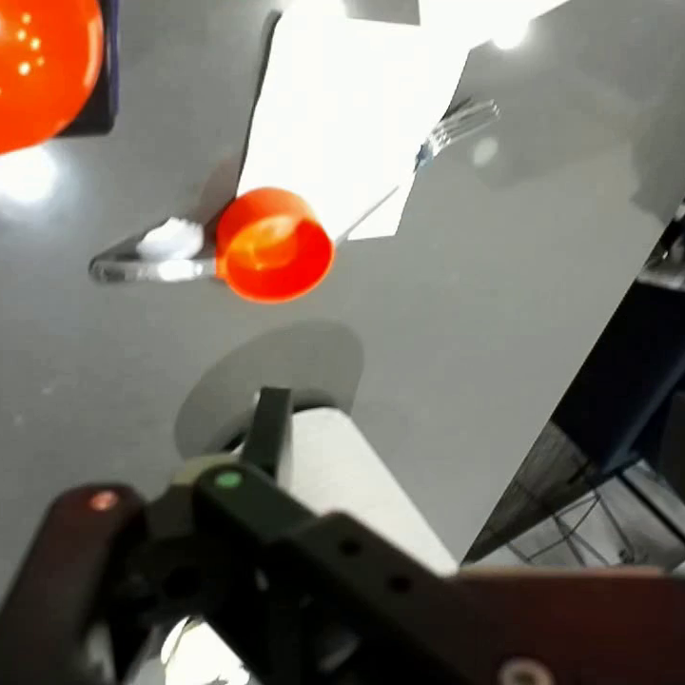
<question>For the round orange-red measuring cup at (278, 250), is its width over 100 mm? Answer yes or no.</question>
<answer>No</answer>
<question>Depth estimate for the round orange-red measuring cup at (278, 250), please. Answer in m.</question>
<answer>0.466</answer>
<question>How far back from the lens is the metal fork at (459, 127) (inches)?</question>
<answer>20.4</answer>
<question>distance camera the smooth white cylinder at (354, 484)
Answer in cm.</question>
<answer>60.8</answer>
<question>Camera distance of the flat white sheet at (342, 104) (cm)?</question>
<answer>43.9</answer>
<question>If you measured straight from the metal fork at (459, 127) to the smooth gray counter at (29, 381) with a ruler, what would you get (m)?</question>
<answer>0.350</answer>
